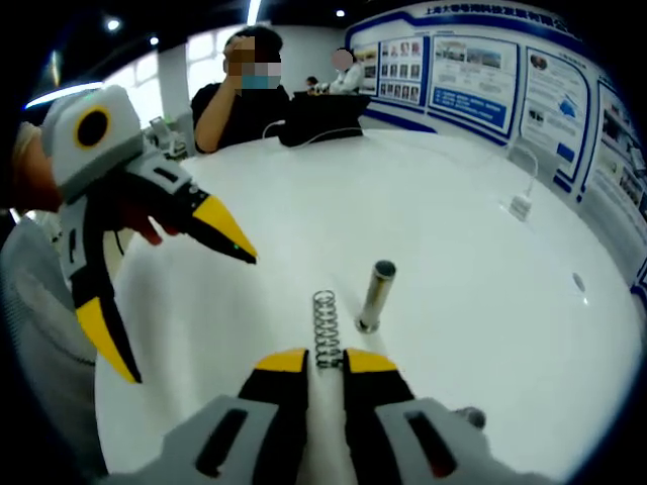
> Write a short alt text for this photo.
Two grippers with yellow-tipped jaws work at a white table, one of them by a metal spring, while people sit in the background.
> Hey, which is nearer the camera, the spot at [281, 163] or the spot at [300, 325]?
spot at [300, 325]
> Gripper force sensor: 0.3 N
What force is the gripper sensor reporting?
The gripper force sensor reports 0.3 N.
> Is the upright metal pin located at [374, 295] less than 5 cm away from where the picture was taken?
No
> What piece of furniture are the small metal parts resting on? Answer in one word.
Table
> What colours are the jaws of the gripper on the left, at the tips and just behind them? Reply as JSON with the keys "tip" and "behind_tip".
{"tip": "yellow", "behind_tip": "black"}
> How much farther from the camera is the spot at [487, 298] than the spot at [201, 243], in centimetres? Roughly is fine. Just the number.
3
